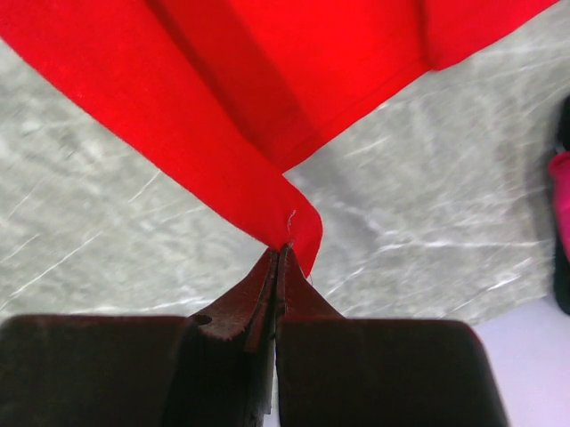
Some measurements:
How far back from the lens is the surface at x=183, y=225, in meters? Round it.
approximately 0.23 m
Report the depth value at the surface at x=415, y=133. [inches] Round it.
approximately 8 in
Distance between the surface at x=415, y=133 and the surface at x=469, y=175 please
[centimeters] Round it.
approximately 6 cm
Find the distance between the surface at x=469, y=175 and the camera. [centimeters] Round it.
approximately 24 cm
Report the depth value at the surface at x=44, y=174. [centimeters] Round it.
approximately 19 cm
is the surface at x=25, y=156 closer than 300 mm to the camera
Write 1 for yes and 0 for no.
1
